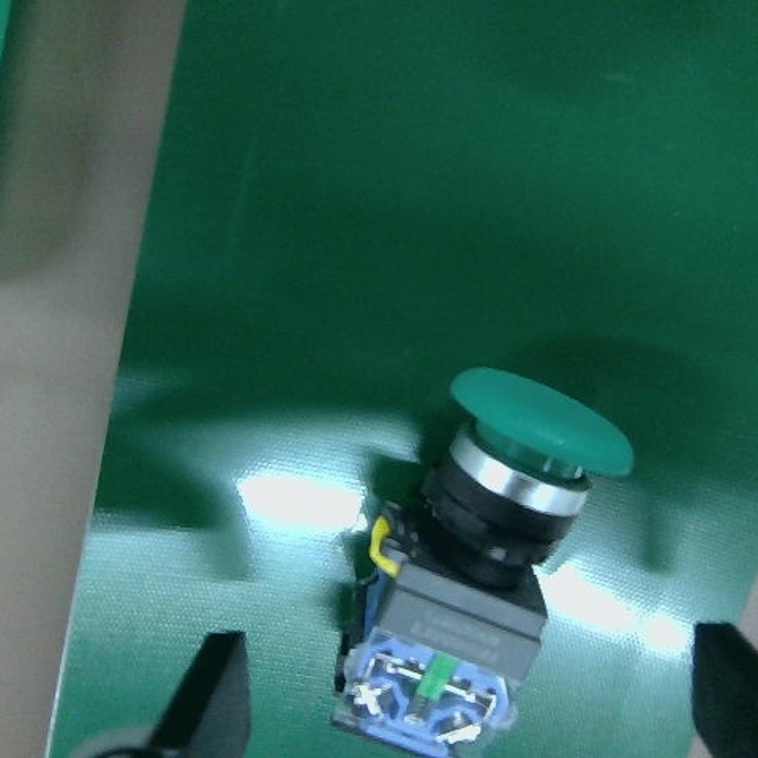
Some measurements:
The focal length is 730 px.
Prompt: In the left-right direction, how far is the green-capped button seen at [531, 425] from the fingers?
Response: right 1.0 cm

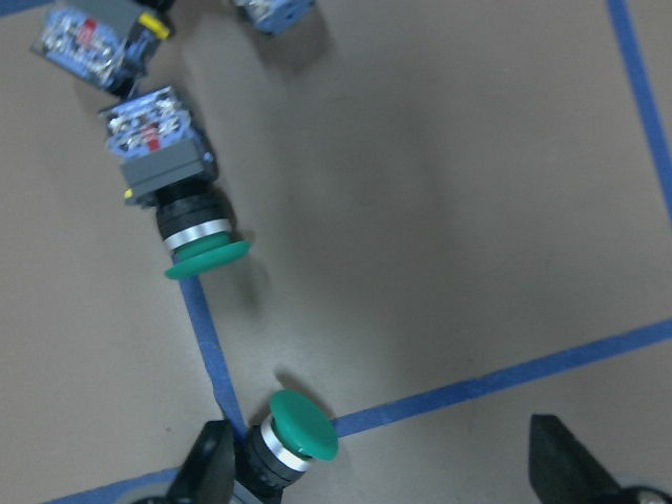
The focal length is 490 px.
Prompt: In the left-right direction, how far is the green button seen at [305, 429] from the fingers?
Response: left 2.7 cm

